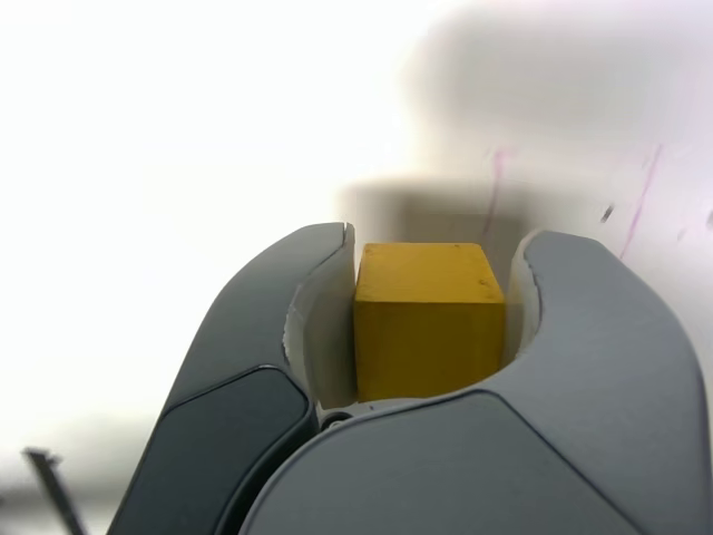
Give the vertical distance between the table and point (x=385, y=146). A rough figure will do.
0 millimetres
